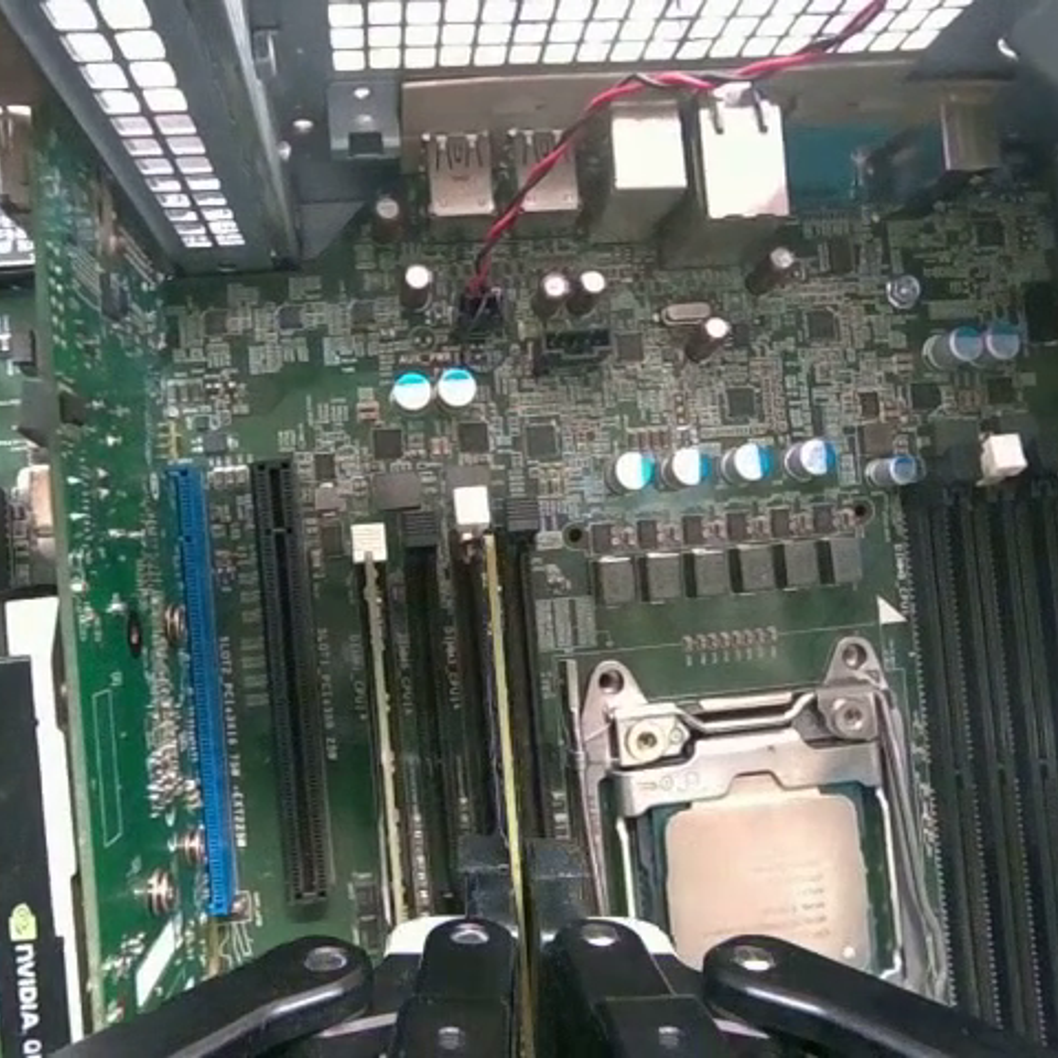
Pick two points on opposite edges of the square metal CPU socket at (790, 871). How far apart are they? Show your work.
Physical size ≈ 4.4 cm
Opposite edges: (667, 873), (865, 870)
Size in pixels = √((865 − 667)² + (873 − 870)²) = 198 px
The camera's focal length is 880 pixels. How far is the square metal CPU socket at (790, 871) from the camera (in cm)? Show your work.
Depth = focal length × physical size / size in pixels = 880 × 4.4 / 198 = 19.6 cm
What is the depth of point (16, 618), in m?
0.120
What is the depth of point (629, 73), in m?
0.161
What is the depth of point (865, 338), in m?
0.199
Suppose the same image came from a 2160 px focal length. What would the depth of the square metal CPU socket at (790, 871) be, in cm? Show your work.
Depth = focal length × physical size / size in pixels = 2160 × 4.4 / 198 = 48.0 cm
